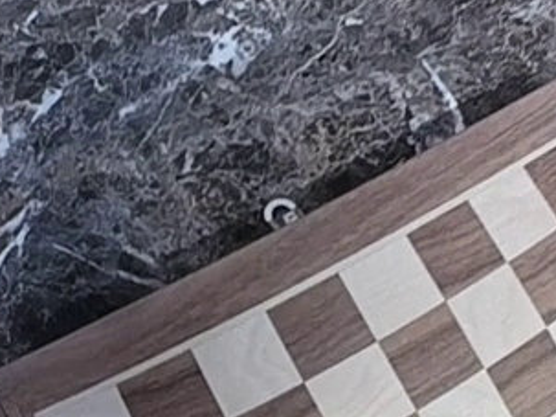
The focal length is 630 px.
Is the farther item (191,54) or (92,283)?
(191,54)

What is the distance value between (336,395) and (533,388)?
0.248ft

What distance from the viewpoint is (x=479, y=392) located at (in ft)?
0.721

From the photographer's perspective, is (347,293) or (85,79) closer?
(347,293)

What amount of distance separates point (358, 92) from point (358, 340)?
0.395ft

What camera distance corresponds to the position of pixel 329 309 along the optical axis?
9.09 inches

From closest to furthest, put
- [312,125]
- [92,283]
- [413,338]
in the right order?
[413,338] → [92,283] → [312,125]

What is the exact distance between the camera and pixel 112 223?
0.874 feet

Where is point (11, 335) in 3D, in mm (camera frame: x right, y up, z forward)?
(-112, -55, 248)

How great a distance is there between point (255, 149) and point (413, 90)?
0.266ft

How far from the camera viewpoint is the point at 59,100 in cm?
28.7

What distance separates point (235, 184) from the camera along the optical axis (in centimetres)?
27.4

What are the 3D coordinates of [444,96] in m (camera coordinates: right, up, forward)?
(0.080, 0.053, 0.291)

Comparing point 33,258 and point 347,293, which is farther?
point 33,258

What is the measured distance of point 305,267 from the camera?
23.6 cm

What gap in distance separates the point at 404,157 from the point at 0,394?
197mm

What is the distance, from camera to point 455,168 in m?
0.251

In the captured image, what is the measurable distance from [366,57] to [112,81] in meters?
0.123

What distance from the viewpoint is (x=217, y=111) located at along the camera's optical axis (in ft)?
0.938

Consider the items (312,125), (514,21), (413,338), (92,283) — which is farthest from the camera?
(514,21)

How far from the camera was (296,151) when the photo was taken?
28.0cm

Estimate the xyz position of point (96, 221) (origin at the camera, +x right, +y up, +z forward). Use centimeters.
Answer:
(-7.9, -0.6, 26.7)

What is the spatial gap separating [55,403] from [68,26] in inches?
7.45
